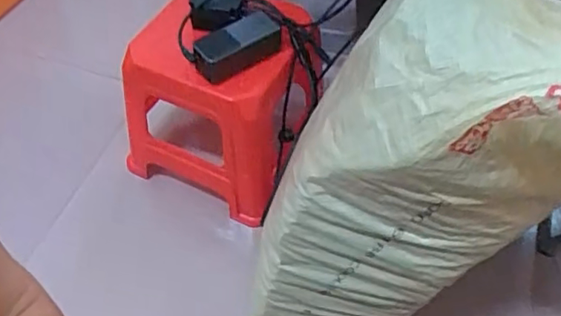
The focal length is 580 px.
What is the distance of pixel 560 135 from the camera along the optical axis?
20.12 inches

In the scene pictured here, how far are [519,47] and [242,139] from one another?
0.482 metres

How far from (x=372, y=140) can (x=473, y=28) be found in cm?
12.8

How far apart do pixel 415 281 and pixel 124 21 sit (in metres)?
1.047

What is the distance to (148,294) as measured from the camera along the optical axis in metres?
1.118

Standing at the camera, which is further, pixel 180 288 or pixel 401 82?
pixel 180 288

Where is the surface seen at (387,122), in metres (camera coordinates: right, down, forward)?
(0.096, -0.032, 0.529)

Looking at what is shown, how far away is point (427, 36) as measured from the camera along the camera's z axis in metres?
0.520

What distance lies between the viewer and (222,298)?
3.414 ft

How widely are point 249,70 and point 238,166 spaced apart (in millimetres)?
152

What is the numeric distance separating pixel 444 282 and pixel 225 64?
0.433 meters

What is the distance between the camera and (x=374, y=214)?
616mm

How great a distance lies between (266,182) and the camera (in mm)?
936

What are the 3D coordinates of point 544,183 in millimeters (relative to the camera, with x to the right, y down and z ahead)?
(246, 24, 561)

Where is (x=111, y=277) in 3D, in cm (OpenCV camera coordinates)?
(-34.4, 24.3, 116.0)

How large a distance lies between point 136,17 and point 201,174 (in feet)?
2.135

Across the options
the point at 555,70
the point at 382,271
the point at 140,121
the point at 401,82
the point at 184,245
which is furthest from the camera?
the point at 184,245

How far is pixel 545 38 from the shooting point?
0.451 metres

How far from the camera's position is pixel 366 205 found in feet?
1.994

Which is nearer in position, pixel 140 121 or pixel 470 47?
pixel 470 47

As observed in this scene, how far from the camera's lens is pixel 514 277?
1.030 meters

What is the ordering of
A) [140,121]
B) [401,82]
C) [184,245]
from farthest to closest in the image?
[184,245]
[140,121]
[401,82]
